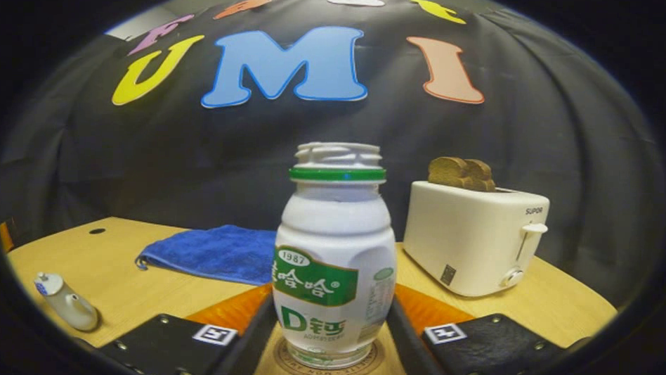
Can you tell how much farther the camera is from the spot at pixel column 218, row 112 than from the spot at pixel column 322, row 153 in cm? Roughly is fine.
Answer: 29 centimeters
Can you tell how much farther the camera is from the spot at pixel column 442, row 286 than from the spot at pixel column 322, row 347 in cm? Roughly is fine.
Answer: 14 centimeters
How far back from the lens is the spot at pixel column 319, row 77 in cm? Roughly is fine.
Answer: 37 centimeters
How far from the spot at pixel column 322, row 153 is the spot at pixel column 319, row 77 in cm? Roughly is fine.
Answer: 37 centimeters
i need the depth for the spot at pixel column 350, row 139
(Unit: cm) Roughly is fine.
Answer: 40 centimeters
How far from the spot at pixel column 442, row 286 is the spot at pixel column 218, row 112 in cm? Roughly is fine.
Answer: 53 centimeters
